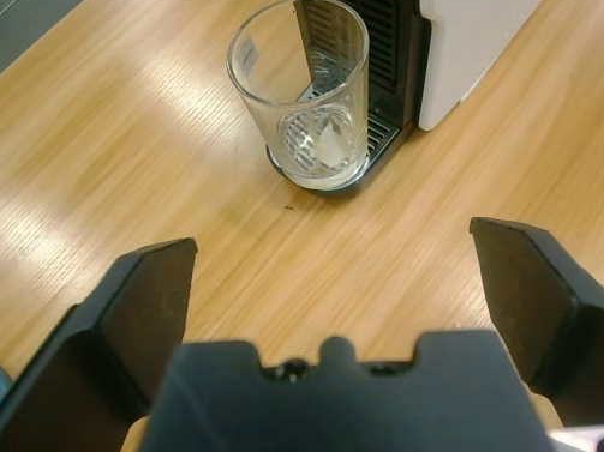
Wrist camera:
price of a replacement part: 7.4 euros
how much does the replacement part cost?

it costs 7.4 euros.

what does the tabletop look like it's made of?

it looks like light wood, or a wood-grain laminate.

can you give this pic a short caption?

an empty clear glass sits on the drip tray of a black and white machine, with a dark gripper in the foreground.

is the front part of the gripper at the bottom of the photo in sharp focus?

no, the part at the bottom middle looks pretty blurry.

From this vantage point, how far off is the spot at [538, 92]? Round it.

Approx. 28 cm.

